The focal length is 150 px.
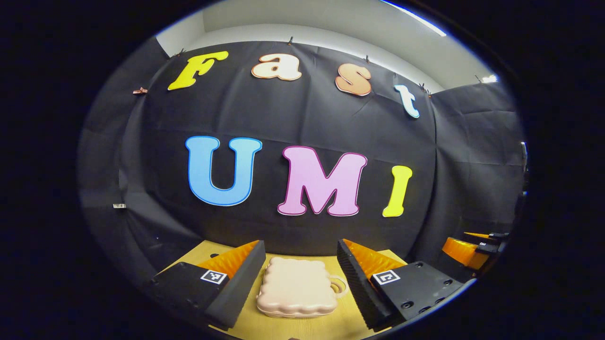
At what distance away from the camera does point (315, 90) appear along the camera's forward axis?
603 mm

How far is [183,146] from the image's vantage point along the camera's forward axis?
0.513 meters

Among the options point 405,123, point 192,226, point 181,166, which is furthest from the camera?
point 405,123

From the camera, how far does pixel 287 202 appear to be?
0.603 meters

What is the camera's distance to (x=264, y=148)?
22.83 inches

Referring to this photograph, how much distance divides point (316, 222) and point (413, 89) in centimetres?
127.7

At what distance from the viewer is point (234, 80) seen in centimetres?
52.9

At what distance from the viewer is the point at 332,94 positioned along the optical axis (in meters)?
0.625

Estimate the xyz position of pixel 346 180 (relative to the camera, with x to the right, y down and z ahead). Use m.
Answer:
(0.171, 0.035, 0.631)

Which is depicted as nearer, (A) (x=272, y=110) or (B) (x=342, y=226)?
(A) (x=272, y=110)

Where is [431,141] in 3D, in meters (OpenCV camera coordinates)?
(0.864, -0.249, 0.758)

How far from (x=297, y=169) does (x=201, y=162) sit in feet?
1.338

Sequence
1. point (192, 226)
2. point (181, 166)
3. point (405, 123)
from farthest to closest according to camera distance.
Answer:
point (405, 123), point (192, 226), point (181, 166)

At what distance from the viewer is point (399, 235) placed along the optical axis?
727 mm

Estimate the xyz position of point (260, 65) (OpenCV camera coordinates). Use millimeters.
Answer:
(-223, -604, 551)

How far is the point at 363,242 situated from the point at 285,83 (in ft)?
3.203

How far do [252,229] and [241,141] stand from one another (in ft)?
1.421

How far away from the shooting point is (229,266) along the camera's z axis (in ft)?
0.275

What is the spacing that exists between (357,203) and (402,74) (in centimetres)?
123.6

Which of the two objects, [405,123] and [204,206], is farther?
[405,123]

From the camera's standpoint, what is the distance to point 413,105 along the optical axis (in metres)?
0.744

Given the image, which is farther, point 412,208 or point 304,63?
point 412,208

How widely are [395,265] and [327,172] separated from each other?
1.811ft
